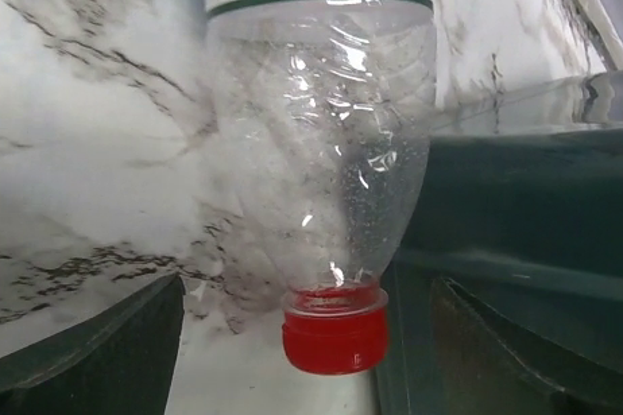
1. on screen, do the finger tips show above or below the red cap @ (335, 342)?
Above.
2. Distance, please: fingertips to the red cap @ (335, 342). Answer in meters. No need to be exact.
0.02 metres.
